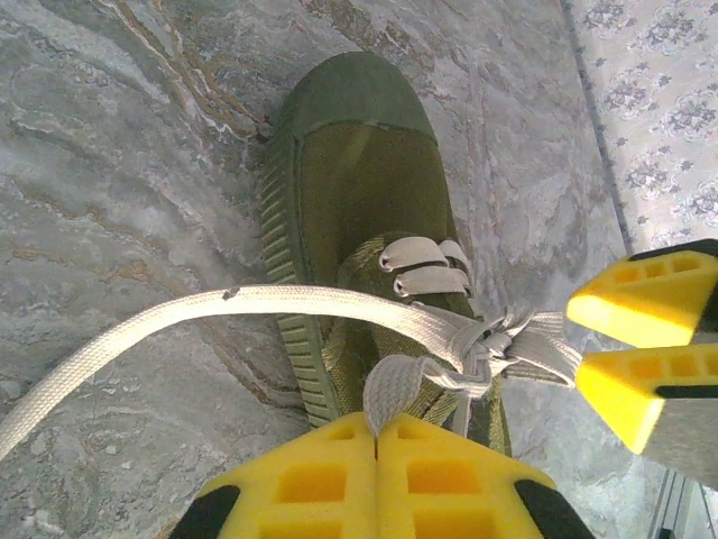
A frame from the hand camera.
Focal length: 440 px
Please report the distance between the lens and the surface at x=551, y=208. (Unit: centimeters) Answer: Roughly 41.5 cm.
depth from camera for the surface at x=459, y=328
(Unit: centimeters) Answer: Roughly 14.1 cm.
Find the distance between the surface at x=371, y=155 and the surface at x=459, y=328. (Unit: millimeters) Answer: Roughly 85 mm.
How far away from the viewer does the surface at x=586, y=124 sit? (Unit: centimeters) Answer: Roughly 54.9 cm.
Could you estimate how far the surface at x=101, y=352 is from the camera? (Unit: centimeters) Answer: Roughly 13.1 cm.
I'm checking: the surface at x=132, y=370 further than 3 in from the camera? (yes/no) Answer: Yes.
